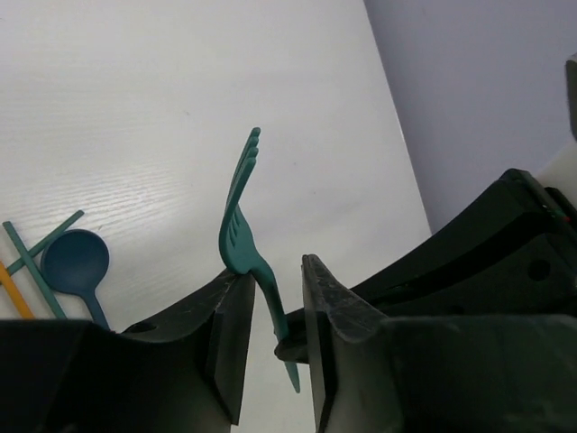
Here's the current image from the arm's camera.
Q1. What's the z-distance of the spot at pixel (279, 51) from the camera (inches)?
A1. ~16.8 inches

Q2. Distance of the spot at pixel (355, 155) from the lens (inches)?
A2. ~19.9 inches

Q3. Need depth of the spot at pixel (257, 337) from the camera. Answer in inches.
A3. ~13.2 inches

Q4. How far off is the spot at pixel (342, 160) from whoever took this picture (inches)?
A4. ~18.9 inches

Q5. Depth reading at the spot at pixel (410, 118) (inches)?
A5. ~26.7 inches

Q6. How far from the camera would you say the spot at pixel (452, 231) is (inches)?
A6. ~5.6 inches

